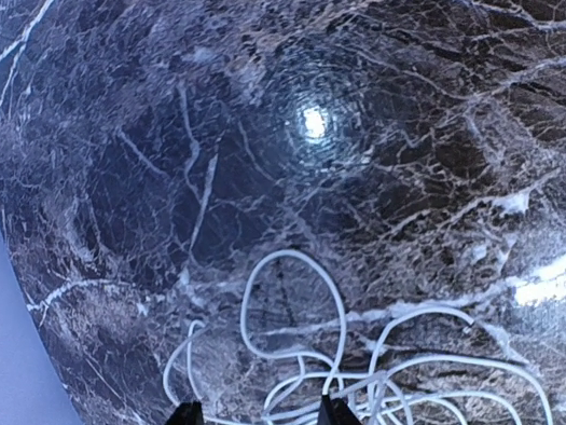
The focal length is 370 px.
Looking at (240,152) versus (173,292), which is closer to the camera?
(240,152)

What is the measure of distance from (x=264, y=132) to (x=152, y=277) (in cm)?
9.6

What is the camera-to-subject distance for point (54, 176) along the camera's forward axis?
199 millimetres

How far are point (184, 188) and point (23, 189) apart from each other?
167mm

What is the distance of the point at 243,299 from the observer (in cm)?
15.1

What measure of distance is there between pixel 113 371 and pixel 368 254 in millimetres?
202

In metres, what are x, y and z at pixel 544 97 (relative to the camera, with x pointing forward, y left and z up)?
(0.085, -0.076, 0.033)

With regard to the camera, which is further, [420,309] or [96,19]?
[96,19]

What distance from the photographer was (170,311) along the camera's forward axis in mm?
175

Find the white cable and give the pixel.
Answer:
[382, 398]

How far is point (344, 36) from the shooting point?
0.108 meters

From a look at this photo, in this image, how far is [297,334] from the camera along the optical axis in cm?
14.3

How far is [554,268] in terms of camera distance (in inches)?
3.70

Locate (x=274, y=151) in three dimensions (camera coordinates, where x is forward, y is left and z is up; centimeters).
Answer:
(12.9, 0.3, 2.1)

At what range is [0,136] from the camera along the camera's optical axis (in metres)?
0.230

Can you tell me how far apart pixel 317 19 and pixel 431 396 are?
0.138 meters

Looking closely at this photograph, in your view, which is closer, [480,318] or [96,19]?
[480,318]

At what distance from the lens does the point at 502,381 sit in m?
0.108
